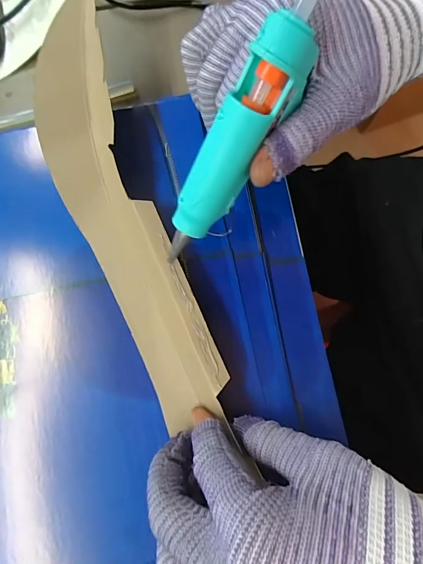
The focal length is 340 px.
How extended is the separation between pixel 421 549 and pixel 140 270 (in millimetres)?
179

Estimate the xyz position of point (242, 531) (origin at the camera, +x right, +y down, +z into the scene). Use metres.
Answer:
(0.012, 0.092, 0.126)

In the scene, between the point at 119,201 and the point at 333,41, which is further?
the point at 119,201

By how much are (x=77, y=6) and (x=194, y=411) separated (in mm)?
267

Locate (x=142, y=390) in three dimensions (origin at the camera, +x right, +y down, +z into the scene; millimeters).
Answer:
(-43, 68, 213)

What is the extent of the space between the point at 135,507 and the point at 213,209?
0.576 feet

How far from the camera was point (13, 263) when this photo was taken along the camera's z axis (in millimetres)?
222

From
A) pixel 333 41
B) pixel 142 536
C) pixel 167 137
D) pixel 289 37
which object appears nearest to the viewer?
pixel 289 37

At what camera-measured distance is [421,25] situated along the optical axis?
0.165m

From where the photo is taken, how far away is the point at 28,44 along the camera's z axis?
26.3cm

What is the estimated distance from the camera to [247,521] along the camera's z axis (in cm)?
12.7

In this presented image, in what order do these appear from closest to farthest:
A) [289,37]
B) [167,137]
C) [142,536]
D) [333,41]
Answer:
[289,37] < [333,41] < [142,536] < [167,137]

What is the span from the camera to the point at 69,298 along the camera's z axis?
0.719 feet

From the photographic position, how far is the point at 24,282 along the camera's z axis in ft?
0.723

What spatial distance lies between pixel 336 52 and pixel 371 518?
0.193m

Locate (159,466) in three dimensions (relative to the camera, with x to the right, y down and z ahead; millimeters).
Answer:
(-27, 96, 178)

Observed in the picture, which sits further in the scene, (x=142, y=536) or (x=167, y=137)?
(x=167, y=137)

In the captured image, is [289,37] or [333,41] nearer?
[289,37]

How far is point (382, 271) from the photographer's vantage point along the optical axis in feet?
1.294

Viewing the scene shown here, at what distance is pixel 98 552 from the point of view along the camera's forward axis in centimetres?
19.3

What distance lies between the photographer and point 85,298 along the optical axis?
21.9 centimetres

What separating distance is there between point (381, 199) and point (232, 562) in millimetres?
398

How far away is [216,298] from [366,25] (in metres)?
0.163
